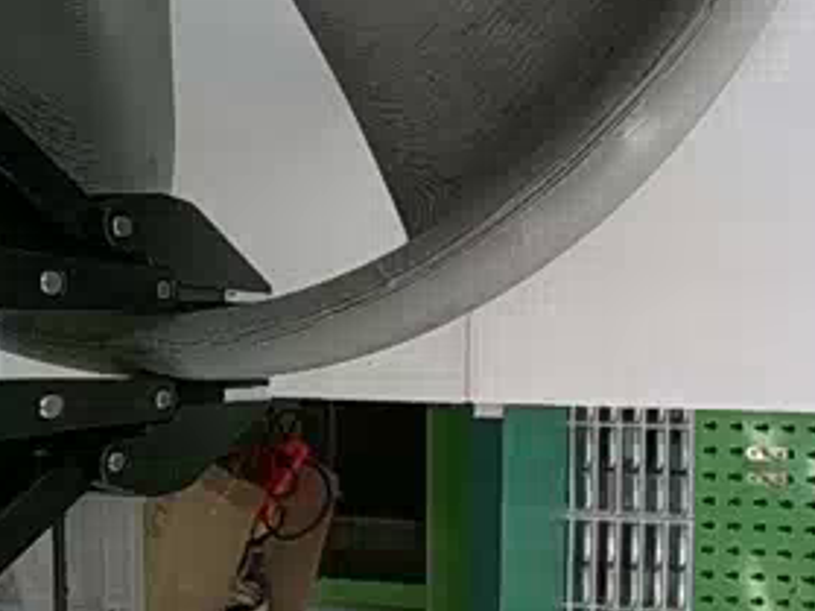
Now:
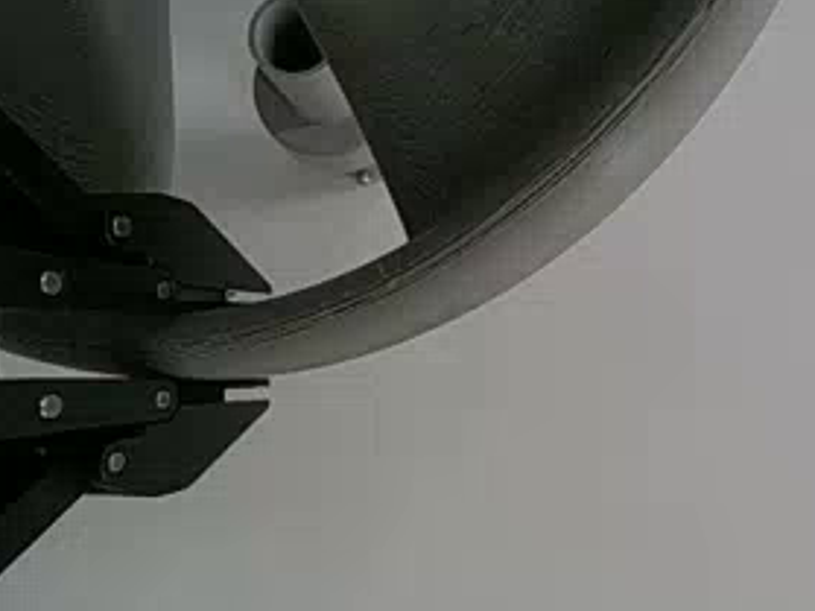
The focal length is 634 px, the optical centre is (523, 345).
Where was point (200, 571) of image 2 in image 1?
[661, 328]
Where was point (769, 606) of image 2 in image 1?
out of view
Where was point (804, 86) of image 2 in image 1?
out of view
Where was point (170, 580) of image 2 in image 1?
[636, 337]
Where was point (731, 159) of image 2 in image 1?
out of view
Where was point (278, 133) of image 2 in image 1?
out of view
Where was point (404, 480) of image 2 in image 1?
out of view
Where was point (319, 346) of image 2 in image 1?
on the gripper
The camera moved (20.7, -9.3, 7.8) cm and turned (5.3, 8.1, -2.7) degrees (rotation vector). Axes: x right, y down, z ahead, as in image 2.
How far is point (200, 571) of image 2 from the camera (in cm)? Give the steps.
In image 1: (661, 328)
Lens distortion: small
Without the rotation = (661, 328) rotated by (-5.3, -8.1, 2.7) degrees = (569, 391)
Parallax in x = 569 - 200 = 369 px
Pixels from centre = 569 - 523 = 46 px
Depth = (focal length · move right - pixels from centre · move ahead) / parallax = (634 · 20.7 - 46 · 7.8) / 369 = (13123.8 - 358.8) / 369 = 12765 / 369 = 34.6 cm
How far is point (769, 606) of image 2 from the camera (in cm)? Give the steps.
In image 1: out of view, so can't triangulate
Depth by eye ≈ 34.1 cm
